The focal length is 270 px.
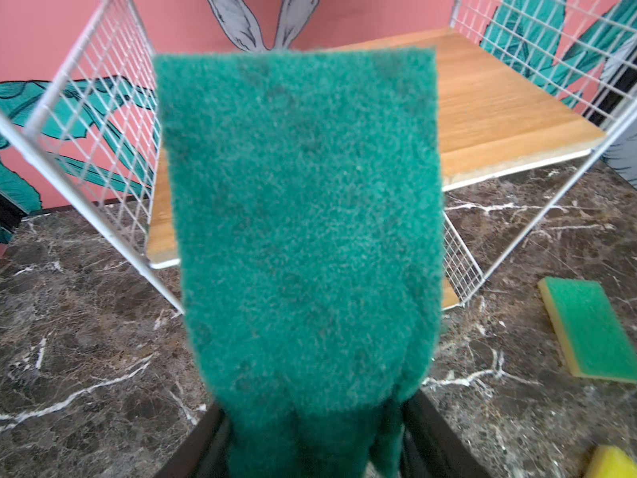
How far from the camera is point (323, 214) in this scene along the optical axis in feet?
0.215

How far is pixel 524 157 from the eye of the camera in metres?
0.167

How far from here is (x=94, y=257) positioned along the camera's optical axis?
0.443 meters

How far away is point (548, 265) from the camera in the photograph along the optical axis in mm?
407

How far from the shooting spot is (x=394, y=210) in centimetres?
6.6

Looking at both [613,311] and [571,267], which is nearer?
[613,311]

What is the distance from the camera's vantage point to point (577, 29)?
17.74 inches

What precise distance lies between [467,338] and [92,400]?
47.4 cm

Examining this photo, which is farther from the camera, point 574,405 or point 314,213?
point 574,405

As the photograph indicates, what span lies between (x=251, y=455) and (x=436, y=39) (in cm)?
33.5

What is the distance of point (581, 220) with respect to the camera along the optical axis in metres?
0.450

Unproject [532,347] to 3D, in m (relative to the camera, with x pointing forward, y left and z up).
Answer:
(0.345, -0.273, -0.129)

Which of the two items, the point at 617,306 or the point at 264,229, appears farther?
the point at 617,306

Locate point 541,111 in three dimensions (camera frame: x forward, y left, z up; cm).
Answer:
(18.8, -15.9, 8.5)

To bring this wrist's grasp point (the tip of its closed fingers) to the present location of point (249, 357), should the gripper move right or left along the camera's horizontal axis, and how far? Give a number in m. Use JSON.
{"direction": "left", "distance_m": 0.017}

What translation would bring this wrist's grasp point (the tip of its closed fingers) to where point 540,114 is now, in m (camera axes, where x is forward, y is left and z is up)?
(0.090, -0.157, 0.130)

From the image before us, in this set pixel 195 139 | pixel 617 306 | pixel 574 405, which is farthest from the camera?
pixel 617 306

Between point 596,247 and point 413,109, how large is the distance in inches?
21.65

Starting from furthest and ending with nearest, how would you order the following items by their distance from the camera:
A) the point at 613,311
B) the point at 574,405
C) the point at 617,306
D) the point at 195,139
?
1. the point at 617,306
2. the point at 613,311
3. the point at 574,405
4. the point at 195,139

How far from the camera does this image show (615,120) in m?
0.166

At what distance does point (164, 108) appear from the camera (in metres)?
0.060

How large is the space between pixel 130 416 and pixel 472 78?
0.482m

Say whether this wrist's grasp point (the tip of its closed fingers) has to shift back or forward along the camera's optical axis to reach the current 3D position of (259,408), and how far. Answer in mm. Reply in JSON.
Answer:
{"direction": "back", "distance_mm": 22}

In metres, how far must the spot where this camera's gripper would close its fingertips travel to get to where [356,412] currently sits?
0.023

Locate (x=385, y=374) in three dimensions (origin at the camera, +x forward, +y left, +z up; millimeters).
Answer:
(74, -18, -34)

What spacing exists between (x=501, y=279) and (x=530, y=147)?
0.943 ft
